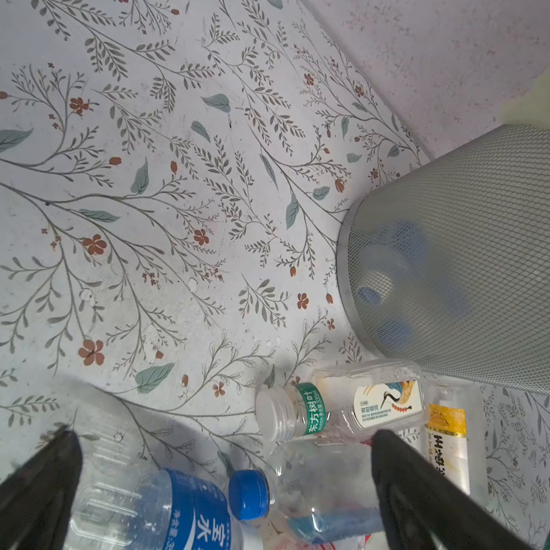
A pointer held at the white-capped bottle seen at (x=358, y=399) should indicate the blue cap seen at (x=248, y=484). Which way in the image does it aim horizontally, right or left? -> left
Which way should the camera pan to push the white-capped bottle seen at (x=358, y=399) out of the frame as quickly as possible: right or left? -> left
